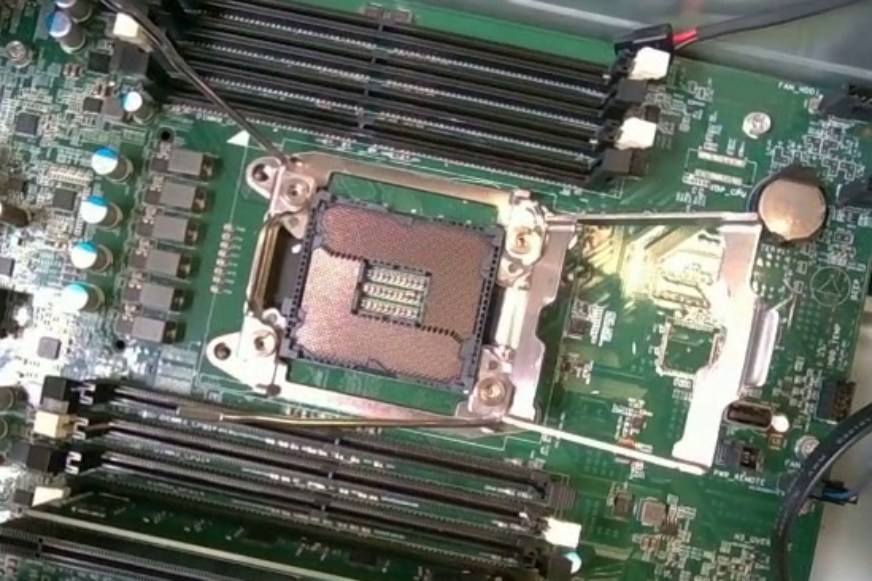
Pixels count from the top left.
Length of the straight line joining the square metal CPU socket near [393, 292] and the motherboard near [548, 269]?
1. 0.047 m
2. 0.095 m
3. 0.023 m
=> 1
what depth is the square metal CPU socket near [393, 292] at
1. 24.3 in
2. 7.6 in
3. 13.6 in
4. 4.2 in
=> 2
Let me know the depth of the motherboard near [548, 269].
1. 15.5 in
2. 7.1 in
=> 2
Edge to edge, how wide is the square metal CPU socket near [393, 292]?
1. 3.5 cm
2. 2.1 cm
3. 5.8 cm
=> 3
